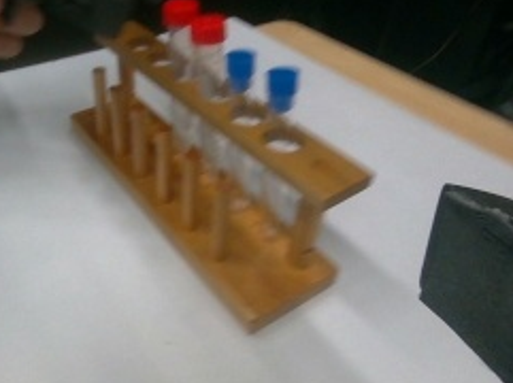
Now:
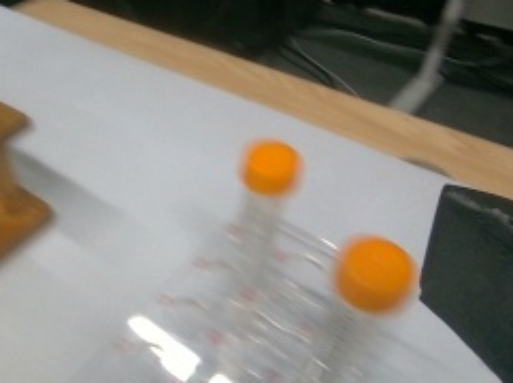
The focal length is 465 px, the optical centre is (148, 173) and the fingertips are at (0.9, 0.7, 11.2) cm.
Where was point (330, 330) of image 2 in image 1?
out of view
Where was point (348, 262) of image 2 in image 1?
out of view
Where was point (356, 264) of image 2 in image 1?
out of view
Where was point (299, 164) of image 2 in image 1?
out of view
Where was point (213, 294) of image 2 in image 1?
out of view
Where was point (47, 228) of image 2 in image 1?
[328, 290]
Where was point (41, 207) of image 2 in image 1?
[327, 267]
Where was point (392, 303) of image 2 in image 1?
out of view
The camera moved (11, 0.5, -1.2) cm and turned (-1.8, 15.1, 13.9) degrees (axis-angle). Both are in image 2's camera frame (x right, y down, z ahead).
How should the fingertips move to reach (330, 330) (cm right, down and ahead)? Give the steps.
Same point in image 1: out of view, so can't triangulate
Depth ≈ 15.3 cm
Right of the camera = (x - centre x) × depth / focal length = (330 - 148) × 15.3 / 465 = 6.0 cm
Down from the camera = (y - centre y) × depth / focal length = (330 - 173) × 15.3 / 465 = 5.2 cm
From the fingertips = (right, down, depth) - fingertips = (6.0, 5.2, 15.3) - (0.9, 0.7, 11.2) = (5.1, 4.5, 4.1) cm
Would closing now pinch that exact spot? no
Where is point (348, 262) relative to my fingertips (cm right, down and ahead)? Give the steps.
Same point in image 1: out of view, so can't triangulate
Depth ≈ 13.4 cm
Right of the camera = (x - centre x) × depth / focal length = (348 - 148) × 13.4 / 465 = 5.8 cm
Down from the camera = (y - centre y) × depth / focal length = (262 - 173) × 13.4 / 465 = 2.6 cm
From the fingertips = (right, down, depth) - fingertips = (5.8, 2.6, 13.4) - (0.9, 0.7, 11.2) = (4.9, 1.9, 2.2) cm
Would closing now pinch that exact spot? no
